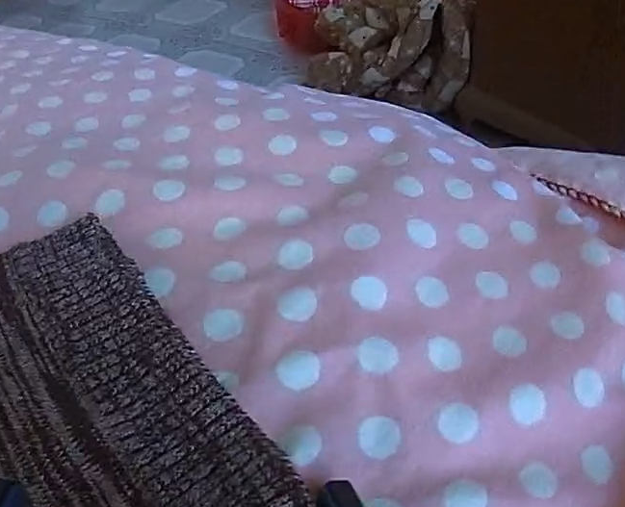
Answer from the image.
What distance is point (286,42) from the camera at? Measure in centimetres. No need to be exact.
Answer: It's about 144 centimetres away.
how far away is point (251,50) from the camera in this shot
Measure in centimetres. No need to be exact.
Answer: I'd estimate 147 centimetres.
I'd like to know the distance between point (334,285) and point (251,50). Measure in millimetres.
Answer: Approximately 1408 millimetres.
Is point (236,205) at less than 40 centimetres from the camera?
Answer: Yes.
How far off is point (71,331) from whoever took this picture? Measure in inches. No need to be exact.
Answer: Roughly 6 inches.
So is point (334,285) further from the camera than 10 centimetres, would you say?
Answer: Yes.
